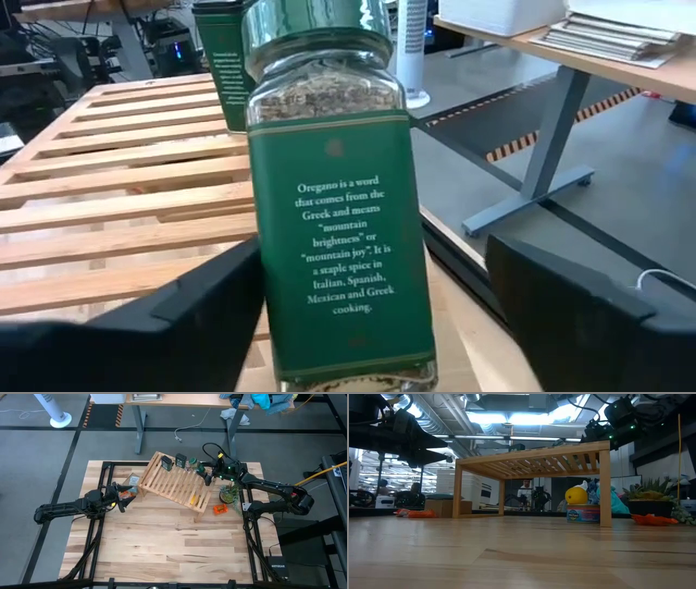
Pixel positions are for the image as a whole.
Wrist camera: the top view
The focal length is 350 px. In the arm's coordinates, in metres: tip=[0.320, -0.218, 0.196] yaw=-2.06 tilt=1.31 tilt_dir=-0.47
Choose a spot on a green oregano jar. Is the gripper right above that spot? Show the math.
Green oregano jar: at (330, 196)
Spot straight below the gripper: (380, 256)
Error right in the picture ≈ -0.011 m
Error up in the picture ≈ -0.008 m, ignoring height (the point only appears above the landing spot because of the viewpoint)
Picture right, in the arm's axes = (cos(yaw), sin(yaw)) = (cos(-2.06), sin(-2.06)) = (-0.470, -0.883)
Picture up, in the arm's axes = (-sin(yaw), cos(yaw)) = (0.883, -0.470)
Move = error right × picture right + error up × picture up = -0.011 × (-0.470, -0.883) + (-0.008) × (0.883, -0.470) = (-0.002, 0.013) m
Goal = tip + move = (0.320, -0.218) + (-0.002, 0.013) = (0.318, -0.205) m
Length of the move = √((-0.002)² + 0.013²) = 0.013 m
Lined up (within 0.02 m)? 0.013 < 0.02, so yes
